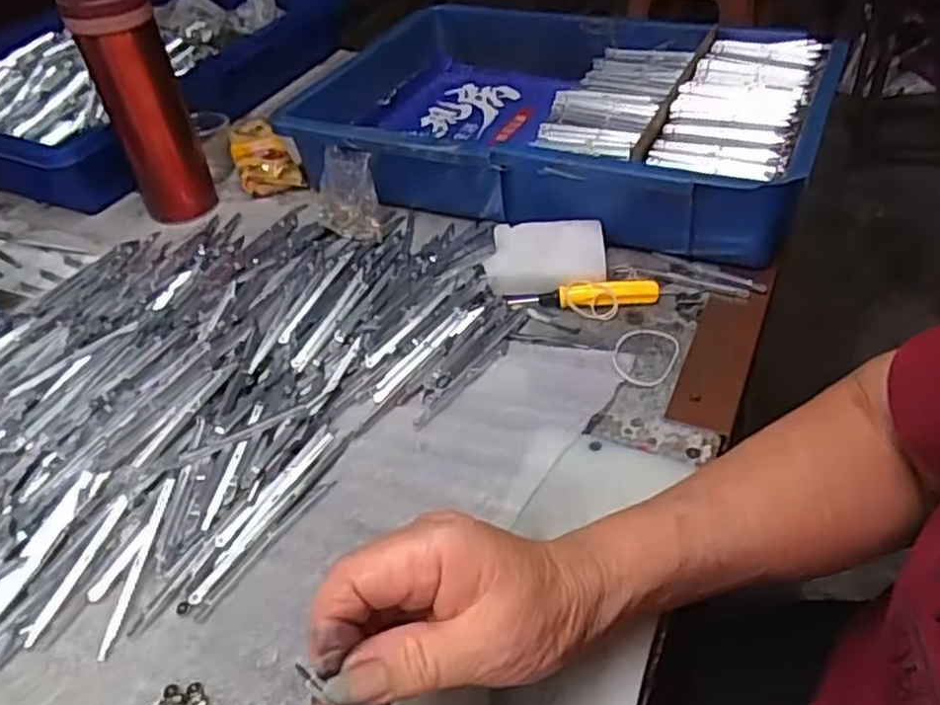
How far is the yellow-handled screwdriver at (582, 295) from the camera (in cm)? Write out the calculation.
Edges: (506, 302), (660, 290)
Real size across the line of sight ≈ 10.9 cm
Size in pixels = √((660 − 506)² + (302 − 290)²) = 154 px
Focal length ≈ 750 px
Distance = focal length × real size / size in pixels = 750 × 10.9 / 154 = 53.1 cm
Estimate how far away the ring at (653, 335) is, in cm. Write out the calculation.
Edges: (611, 355), (679, 355)
Real size across the line of sight ≈ 4.4 cm
Size in pixels = 679 − 611 = 68 px
Distance = focal length × real size / size in pixels = 750 × 4.4 / 68 = 48.5 cm
